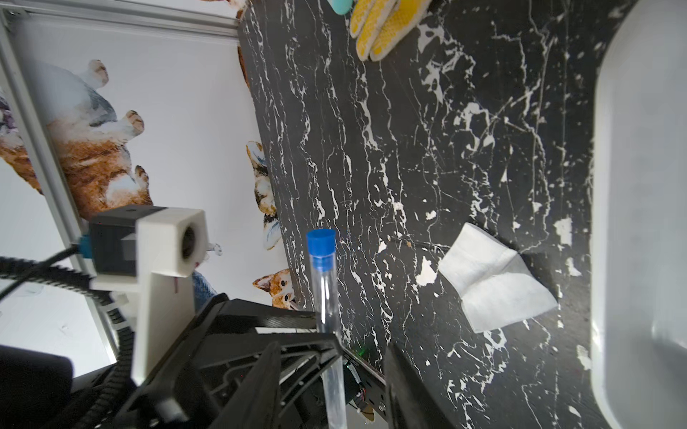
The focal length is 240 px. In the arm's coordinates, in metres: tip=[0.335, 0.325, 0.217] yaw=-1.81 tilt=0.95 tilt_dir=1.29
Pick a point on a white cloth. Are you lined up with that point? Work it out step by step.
White cloth: pixel (485, 270)
Where the gripper would land, going straight down: (530, 220)
Error right in the image ≈ -0.018 m
Error up in the image ≈ -0.055 m
Image right, in the arm's axes = (cos(yaw), sin(yaw)) = (cos(-1.81), sin(-1.81)) = (-0.237, -0.972)
Image up, in the arm's axes = (-sin(yaw), cos(yaw)) = (0.972, -0.237)
Move = error right × image right + error up × image up = -0.018 × (-0.237, -0.972) + (-0.055) × (0.972, -0.237) = (-0.049, 0.031) m
New position = tip + move = (0.335, 0.325) + (-0.049, 0.031) = (0.286, 0.356) m
Length of the move = √((-0.049)² + 0.031²) = 0.058 m
Lined up (within 0.02 m)? 0.058 ≥ 0.02, so no
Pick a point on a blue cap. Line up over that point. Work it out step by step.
Blue cap: pixel (320, 237)
Where the gripper would land, going straight down: (530, 220)
Error right in the image ≈ -0.043 m
Error up in the image ≈ 0.023 m, ignoring height (the point only appears below the landing spot because of the viewpoint)
Image right, in the arm's axes = (cos(yaw), sin(yaw)) = (cos(-1.81), sin(-1.81)) = (-0.237, -0.972)
Image up, in the arm's axes = (-sin(yaw), cos(yaw)) = (0.972, -0.237)
Move = error right × image right + error up × image up = -0.043 × (-0.237, -0.972) + 0.023 × (0.972, -0.237) = (0.033, 0.036) m
New position = tip + move = (0.335, 0.325) + (0.033, 0.036) = (0.368, 0.361) m
Length of the move = √(0.033² + 0.036²) = 0.049 m
Lined up before the move (within 0.02 m)? 0.049 ≥ 0.02, so no
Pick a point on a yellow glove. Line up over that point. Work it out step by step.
Yellow glove: pixel (383, 20)
Where the gripper would land, going straight down: (530, 220)
Error right in the image ≈ -0.167 m
Error up in the image ≈ 0.156 m
Image right, in the arm's axes = (cos(yaw), sin(yaw)) = (cos(-1.81), sin(-1.81)) = (-0.237, -0.972)
Image up, in the arm's axes = (-sin(yaw), cos(yaw)) = (0.972, -0.237)
Move = error right × image right + error up × image up = -0.167 × (-0.237, -0.972) + 0.156 × (0.972, -0.237) = (0.191, 0.125) m
New position = tip + move = (0.335, 0.325) + (0.191, 0.125) = (0.526, 0.450) m
Length of the move = √(0.191² + 0.125²) = 0.228 m
Lined up before the move (within 0.02 m)? 0.228 ≥ 0.02, so no
